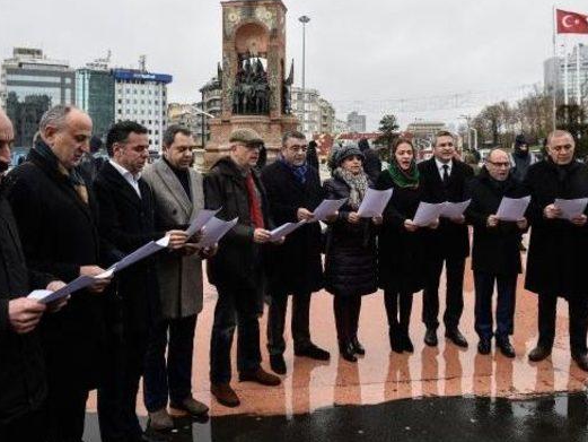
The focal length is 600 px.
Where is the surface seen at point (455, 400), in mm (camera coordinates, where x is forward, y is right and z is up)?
(4285, 1166, -1297)

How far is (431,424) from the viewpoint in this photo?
3.87 metres

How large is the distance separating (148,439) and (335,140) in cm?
2706

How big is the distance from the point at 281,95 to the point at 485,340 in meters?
20.5

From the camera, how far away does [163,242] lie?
3.00m

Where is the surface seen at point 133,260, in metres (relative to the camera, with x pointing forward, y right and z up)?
(2.87, -0.76, -0.19)

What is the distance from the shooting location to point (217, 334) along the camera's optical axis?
169 inches

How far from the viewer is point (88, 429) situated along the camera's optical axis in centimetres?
401

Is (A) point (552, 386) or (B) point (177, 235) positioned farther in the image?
(A) point (552, 386)

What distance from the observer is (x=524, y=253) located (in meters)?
11.0

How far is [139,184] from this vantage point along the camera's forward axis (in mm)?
3677

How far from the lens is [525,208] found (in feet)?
16.8

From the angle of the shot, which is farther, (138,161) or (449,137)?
(449,137)

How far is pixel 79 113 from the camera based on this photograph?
3.13m

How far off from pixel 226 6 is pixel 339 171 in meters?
20.6

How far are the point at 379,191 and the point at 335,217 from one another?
1.49ft

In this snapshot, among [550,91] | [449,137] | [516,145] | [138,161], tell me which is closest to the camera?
[138,161]

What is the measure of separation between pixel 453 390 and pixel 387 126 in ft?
134

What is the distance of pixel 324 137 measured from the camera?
19783 mm

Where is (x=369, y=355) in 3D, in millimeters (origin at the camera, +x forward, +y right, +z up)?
(5398, 685, -1216)

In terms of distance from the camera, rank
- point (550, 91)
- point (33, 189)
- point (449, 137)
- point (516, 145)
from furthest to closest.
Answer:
point (550, 91) > point (516, 145) > point (449, 137) > point (33, 189)

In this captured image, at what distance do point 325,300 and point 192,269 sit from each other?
12.0 ft
